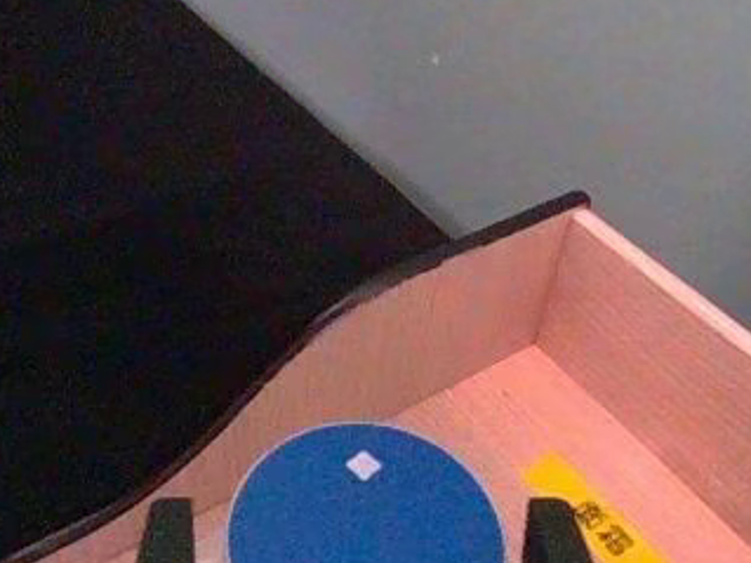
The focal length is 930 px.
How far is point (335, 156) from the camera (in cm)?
50.8
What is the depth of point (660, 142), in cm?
34.0
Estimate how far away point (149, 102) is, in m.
0.54
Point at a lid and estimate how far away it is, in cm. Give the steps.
Pixel: (363, 547)
Opposite edges: (227, 548), (504, 548)
Span in pixels = 504 - 227 = 277 px
Real span ≈ 4.6 cm
Depth = focal length * real span / span in pixels = 930 * 4.6 / 277 = 15.4 cm
